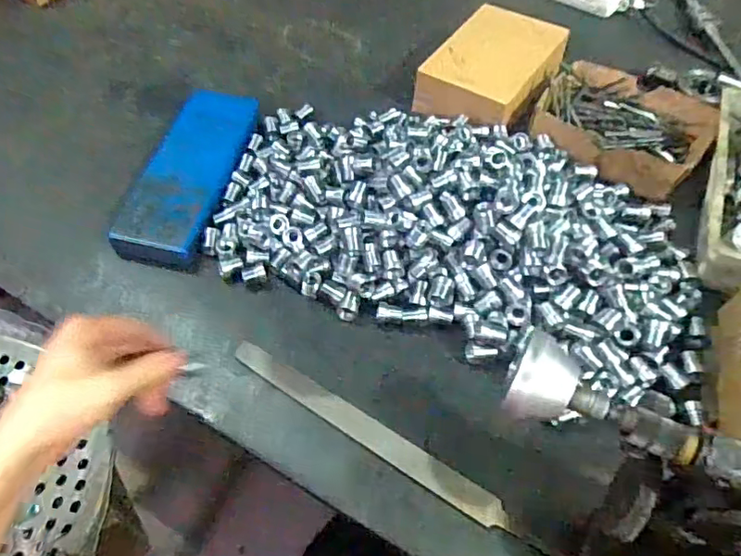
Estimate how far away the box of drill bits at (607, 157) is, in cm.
63.7
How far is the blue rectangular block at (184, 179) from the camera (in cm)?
64.1
